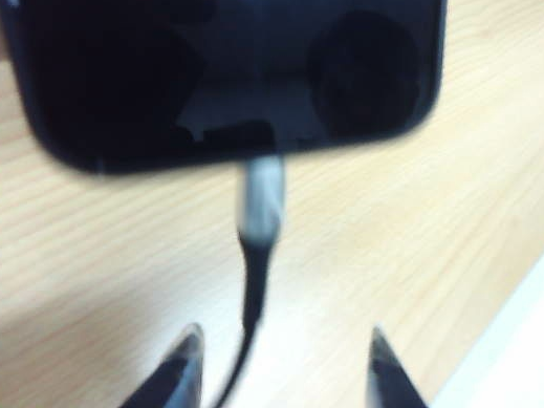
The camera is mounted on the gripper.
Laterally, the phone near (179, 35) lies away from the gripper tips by 16 mm left.
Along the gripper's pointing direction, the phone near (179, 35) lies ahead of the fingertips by 15 mm.
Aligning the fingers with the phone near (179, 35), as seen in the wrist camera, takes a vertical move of 58 mm up.
